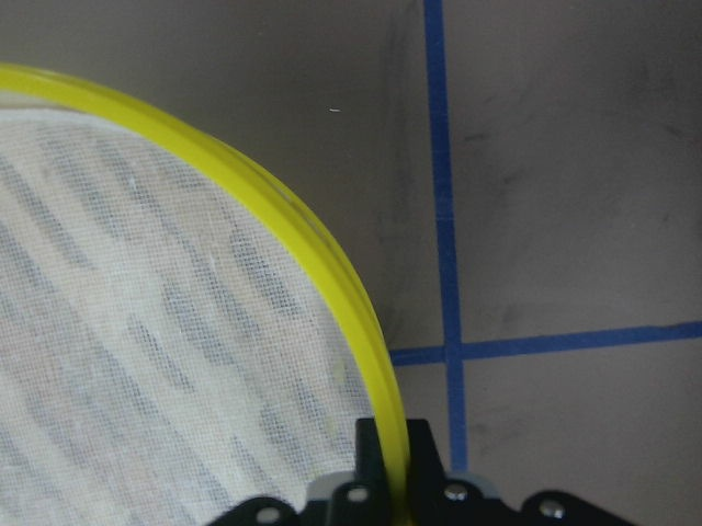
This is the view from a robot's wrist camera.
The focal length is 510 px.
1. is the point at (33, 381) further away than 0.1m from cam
Yes
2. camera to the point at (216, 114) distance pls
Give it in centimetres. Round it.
Around 27cm.
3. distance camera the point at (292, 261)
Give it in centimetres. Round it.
Looks like 15cm.
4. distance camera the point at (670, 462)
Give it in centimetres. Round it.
Its depth is about 30cm.
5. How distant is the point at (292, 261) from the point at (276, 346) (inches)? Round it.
Roughly 1in in a straight line.
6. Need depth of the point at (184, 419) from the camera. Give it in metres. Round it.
It's roughly 0.16m from the lens.
